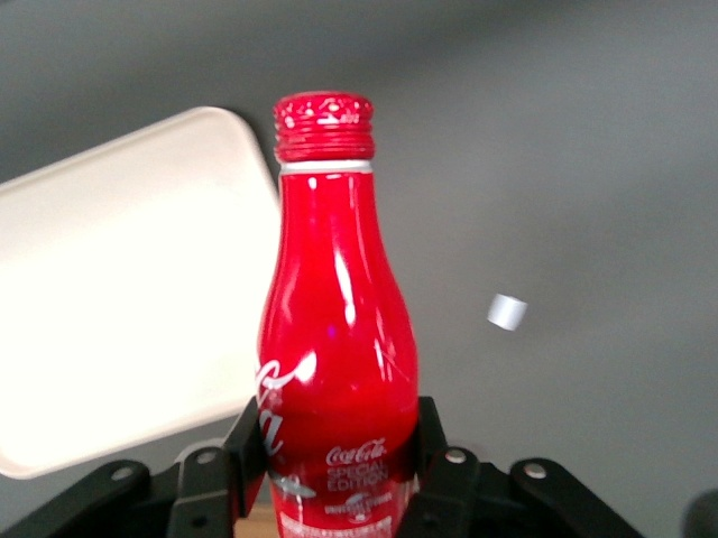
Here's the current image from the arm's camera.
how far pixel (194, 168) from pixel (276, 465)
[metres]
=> It's about 0.305 m.
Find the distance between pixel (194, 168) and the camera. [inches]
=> Approximately 14.6 in.
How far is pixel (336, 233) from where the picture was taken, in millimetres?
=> 120 mm, roughly.
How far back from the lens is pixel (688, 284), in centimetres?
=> About 38.9 cm.
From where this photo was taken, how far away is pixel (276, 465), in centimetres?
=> It's 13.0 cm away.
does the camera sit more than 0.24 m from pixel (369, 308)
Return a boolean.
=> false
